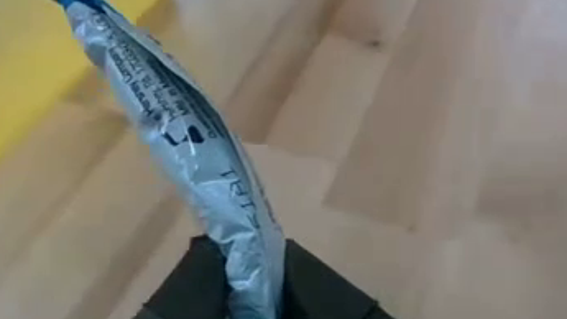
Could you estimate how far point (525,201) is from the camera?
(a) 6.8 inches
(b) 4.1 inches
(a) 6.8 inches
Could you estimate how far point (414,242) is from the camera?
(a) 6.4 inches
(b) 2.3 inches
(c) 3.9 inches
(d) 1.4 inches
(a) 6.4 inches
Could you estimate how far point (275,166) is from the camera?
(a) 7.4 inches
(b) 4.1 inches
(a) 7.4 inches
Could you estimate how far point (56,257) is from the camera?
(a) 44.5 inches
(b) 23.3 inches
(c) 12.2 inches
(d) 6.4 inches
(d) 6.4 inches
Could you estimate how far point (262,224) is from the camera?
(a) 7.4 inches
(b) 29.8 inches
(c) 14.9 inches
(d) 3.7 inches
(d) 3.7 inches
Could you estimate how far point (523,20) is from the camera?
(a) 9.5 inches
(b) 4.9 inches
(a) 9.5 inches
